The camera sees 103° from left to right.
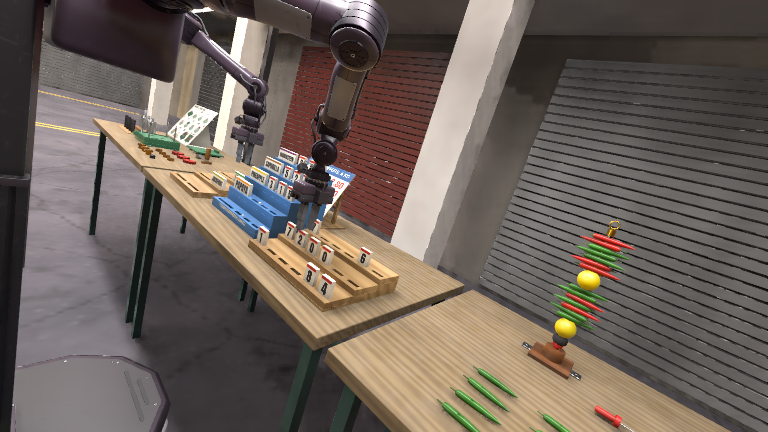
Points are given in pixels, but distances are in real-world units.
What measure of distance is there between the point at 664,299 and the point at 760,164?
120.1 centimetres

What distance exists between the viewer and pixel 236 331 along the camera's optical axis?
1.67m

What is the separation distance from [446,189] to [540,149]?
120.9cm

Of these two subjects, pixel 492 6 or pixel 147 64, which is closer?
pixel 147 64

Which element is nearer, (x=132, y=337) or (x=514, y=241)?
(x=132, y=337)

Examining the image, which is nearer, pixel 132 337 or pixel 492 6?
pixel 132 337

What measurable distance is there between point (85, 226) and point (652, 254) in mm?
4494

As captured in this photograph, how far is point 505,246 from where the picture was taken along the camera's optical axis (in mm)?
3366

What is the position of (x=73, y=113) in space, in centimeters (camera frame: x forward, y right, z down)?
(625.6, -635.4, -209.8)

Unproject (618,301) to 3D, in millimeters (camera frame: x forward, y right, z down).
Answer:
(2745, 2106, 768)

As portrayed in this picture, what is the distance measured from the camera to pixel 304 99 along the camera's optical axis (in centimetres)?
567.8

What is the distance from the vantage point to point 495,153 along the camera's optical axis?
11.495ft

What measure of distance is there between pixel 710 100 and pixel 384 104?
338.4 cm

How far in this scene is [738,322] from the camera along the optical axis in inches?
90.57

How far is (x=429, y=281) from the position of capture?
1.00 metres

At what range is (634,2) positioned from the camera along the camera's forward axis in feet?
7.74

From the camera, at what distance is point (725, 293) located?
2.35 meters

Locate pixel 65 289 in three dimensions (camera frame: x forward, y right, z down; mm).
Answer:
(1582, -1648, 380)

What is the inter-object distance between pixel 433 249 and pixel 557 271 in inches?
49.69

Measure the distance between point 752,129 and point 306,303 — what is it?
345.0 centimetres

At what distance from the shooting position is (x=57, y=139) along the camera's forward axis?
413.2cm

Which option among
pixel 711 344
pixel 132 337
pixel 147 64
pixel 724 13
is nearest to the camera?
pixel 147 64

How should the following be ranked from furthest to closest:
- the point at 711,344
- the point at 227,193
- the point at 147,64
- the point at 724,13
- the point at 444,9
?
the point at 444,9
the point at 711,344
the point at 724,13
the point at 227,193
the point at 147,64
